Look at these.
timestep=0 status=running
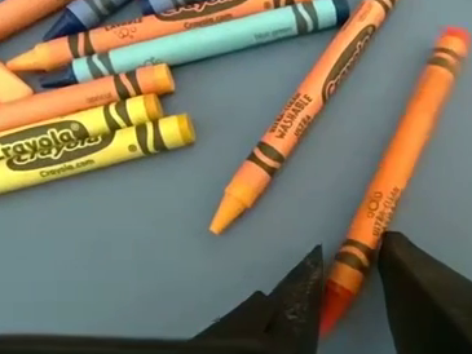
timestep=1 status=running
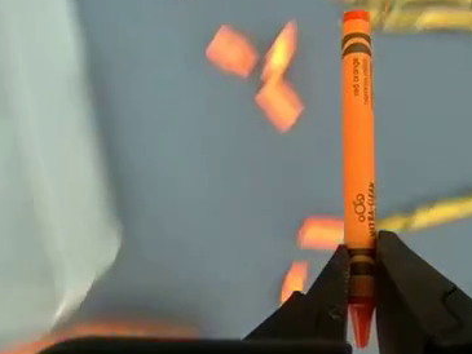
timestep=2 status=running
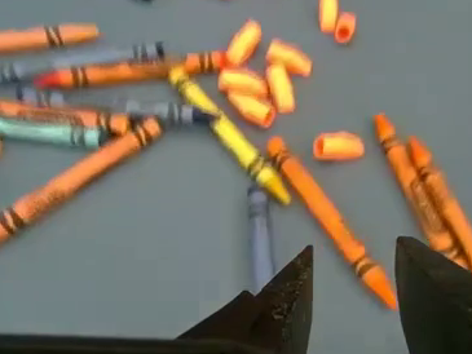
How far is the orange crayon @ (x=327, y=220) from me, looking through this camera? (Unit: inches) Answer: 6.7
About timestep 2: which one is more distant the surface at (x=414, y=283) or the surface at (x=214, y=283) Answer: surface at (x=214, y=283)
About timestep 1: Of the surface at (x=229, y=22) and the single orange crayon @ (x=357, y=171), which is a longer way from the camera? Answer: surface at (x=229, y=22)
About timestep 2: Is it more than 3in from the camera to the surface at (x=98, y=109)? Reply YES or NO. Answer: YES
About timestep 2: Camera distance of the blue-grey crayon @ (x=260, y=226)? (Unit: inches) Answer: 6.7
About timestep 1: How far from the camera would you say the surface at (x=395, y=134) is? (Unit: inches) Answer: 8.6
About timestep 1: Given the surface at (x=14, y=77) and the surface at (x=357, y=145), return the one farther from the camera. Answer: surface at (x=14, y=77)
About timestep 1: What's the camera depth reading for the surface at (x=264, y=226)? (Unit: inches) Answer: 9.3
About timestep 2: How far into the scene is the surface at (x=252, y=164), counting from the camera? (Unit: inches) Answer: 7.4
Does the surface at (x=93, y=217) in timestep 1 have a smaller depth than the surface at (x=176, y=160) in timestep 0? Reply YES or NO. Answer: NO
